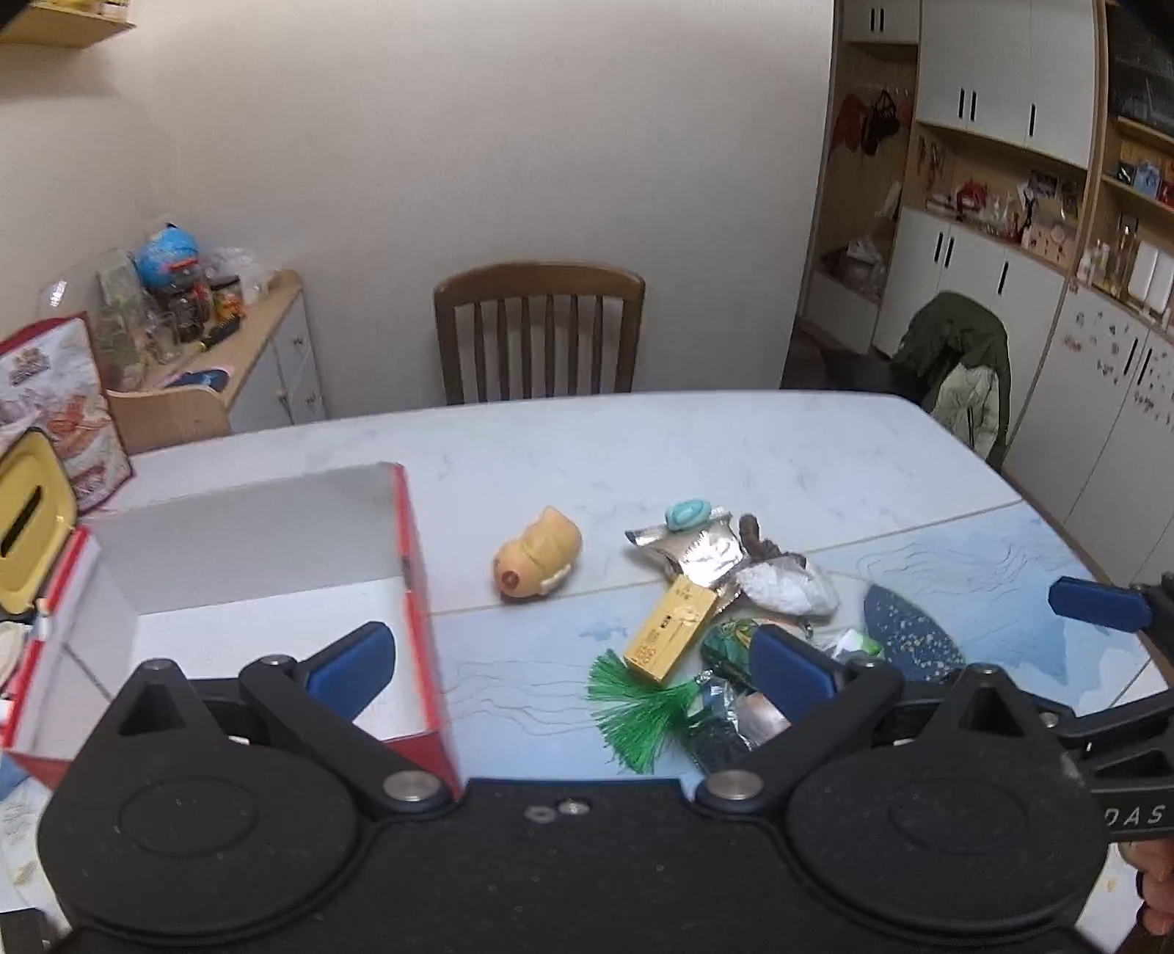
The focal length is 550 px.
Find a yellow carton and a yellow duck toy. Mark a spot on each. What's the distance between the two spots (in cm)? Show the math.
Yellow carton: at (670, 630), depth ≈ 35.4 cm
Yellow duck toy: at (540, 555), depth ≈ 39.8 cm
Offset across the image ≈ 10.0 cm
Depth offset = 39.8 − 35.4 = 4.4 cm
Distance = √(offset across the image² + depth offset²) = √(10.0² + 4.4²) = 10.9 cm
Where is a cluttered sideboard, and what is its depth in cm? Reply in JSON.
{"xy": [221, 368], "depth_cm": 70.1}
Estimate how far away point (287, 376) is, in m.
0.907
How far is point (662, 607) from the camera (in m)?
0.367
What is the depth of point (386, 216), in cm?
102.0
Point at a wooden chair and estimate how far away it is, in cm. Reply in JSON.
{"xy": [540, 335], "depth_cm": 124.4}
